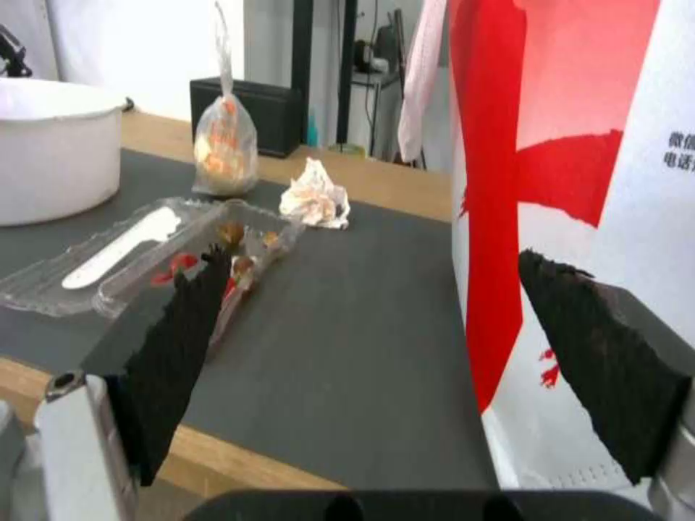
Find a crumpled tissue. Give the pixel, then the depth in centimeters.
[316, 197], 48.4 centimeters
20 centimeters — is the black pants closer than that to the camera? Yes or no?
I don't see the black pants anywhere in the frame.
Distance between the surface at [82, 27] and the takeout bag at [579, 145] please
Roughly 119.9 centimeters.
